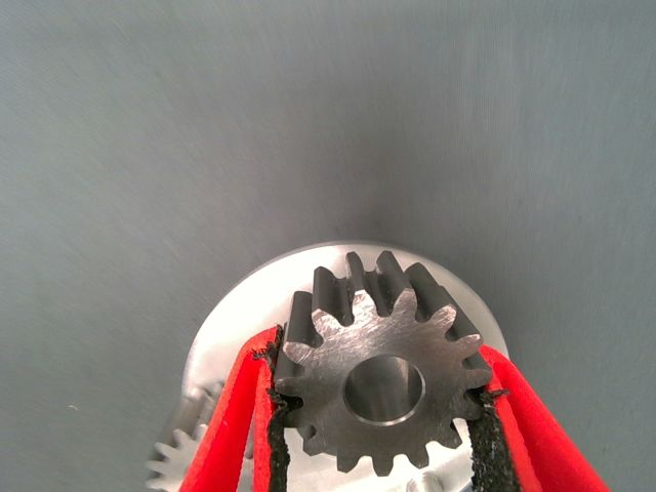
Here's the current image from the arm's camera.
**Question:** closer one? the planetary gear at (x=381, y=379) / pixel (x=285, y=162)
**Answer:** the planetary gear at (x=381, y=379)

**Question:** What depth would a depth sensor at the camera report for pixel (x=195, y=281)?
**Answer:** around 15.3 cm

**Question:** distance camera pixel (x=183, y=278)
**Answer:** around 15.3 cm

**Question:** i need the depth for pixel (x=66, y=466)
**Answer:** around 16.8 cm

